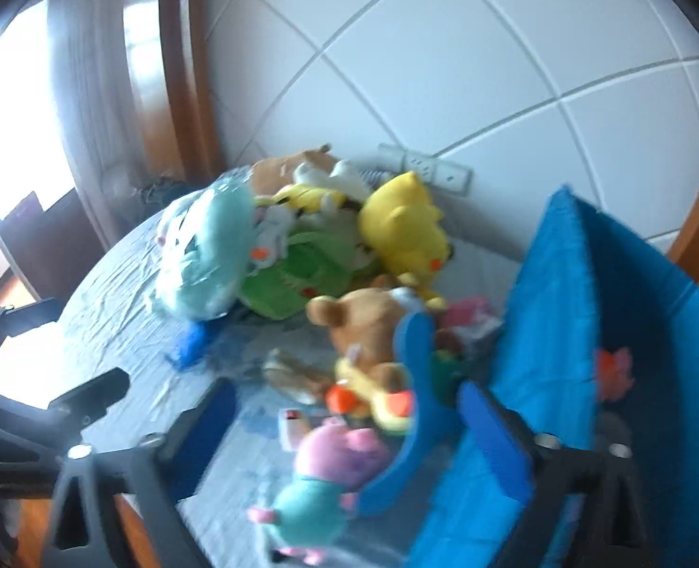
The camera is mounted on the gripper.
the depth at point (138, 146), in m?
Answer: Around 1.199 metres.
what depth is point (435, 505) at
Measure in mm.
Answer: Around 241 millimetres.
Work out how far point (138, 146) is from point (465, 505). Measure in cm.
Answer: Around 193.8 centimetres.
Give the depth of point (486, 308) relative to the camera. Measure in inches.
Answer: Around 18.8 inches.
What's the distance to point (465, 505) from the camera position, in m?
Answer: Around 0.171 metres.
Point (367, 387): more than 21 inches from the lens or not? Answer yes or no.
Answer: No.
